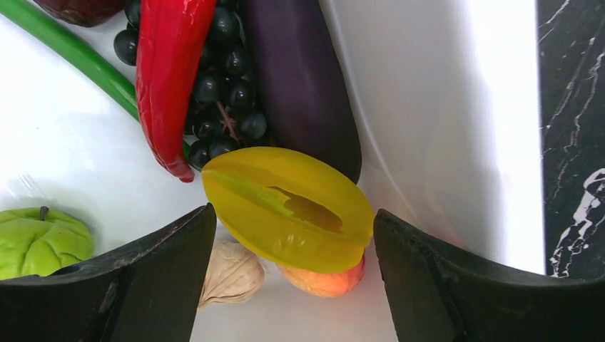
Prompt: Find the left/right offset of the purple eggplant @ column 303, row 97 relative to the tips of the gripper.
Response: 0.5 centimetres to the right

Prompt: teleop check: sideways distance from claw to the round fruit @ column 127, row 38?
Response: 8.8 centimetres to the left

Prompt: Along the approach direction, how far is the purple eggplant @ column 303, row 97 past the fingertips?
Response: 5.5 centimetres

Prompt: Along the approach vector, what's the offset from the TCP to the round fruit @ column 127, row 38?
Response: 7.5 centimetres

